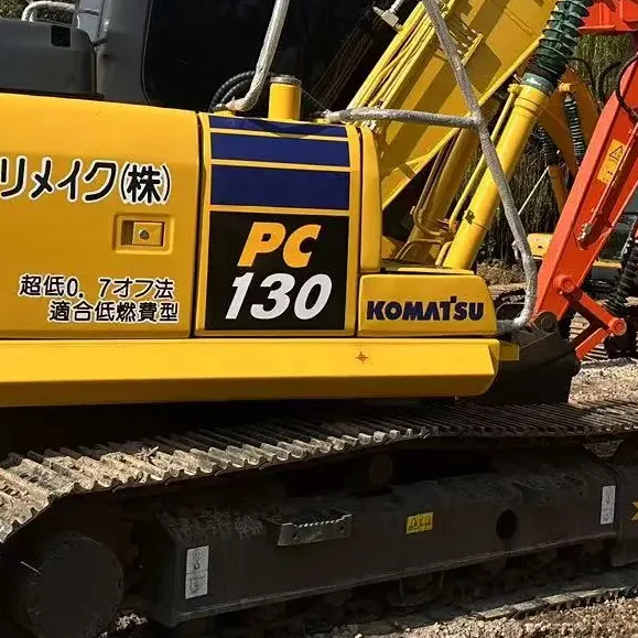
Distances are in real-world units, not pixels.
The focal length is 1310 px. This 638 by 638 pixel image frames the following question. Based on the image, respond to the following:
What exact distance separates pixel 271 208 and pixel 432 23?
1.05 m

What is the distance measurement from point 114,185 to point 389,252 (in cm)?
133

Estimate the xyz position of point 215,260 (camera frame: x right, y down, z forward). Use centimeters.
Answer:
(-35, -20, 451)

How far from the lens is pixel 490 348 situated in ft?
16.8

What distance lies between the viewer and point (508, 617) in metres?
5.15

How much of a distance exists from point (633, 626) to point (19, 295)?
2.73m

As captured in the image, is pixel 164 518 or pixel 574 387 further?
pixel 574 387

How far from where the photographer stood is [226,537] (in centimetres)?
456

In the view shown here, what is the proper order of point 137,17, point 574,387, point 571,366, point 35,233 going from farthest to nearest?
point 574,387
point 571,366
point 137,17
point 35,233

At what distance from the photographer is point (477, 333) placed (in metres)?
5.09

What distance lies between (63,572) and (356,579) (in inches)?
45.8

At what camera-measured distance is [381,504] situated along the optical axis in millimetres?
4981

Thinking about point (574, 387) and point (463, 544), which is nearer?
point (463, 544)

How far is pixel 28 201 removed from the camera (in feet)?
13.9

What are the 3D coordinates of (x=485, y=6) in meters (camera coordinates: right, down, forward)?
(0.70, -1.32, 5.40)

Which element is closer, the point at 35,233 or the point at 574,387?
the point at 35,233

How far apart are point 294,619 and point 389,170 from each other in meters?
1.78

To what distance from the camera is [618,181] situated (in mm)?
8450

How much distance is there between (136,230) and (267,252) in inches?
18.8

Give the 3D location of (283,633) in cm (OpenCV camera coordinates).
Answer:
(-12, 112, 486)

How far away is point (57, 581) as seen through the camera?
4243mm

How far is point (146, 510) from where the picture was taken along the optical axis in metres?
4.54

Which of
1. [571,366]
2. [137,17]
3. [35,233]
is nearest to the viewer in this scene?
[35,233]
